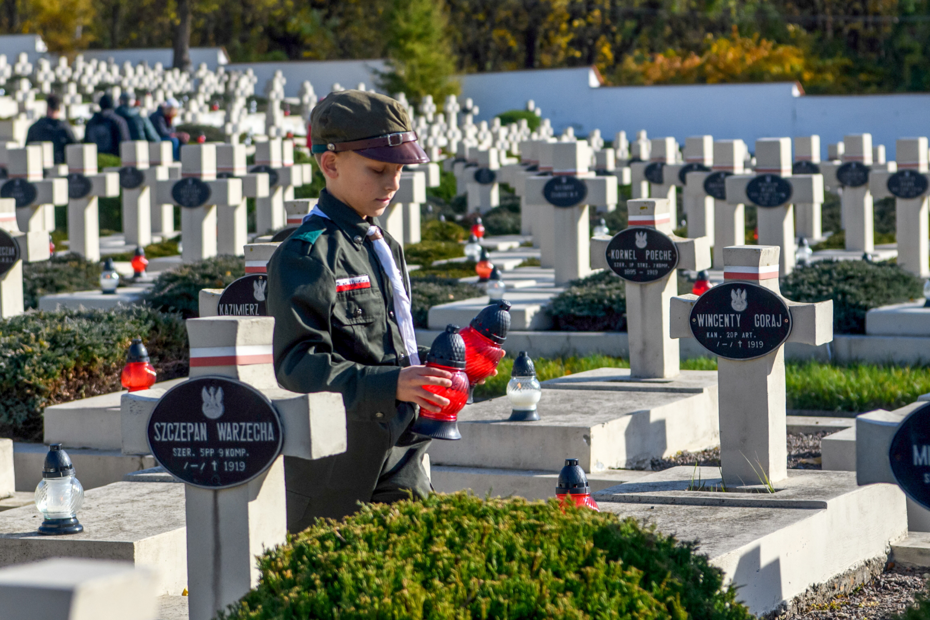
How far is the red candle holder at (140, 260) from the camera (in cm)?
1536.7
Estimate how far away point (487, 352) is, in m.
4.039
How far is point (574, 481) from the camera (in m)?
5.145
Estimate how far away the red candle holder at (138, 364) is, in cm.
785.5
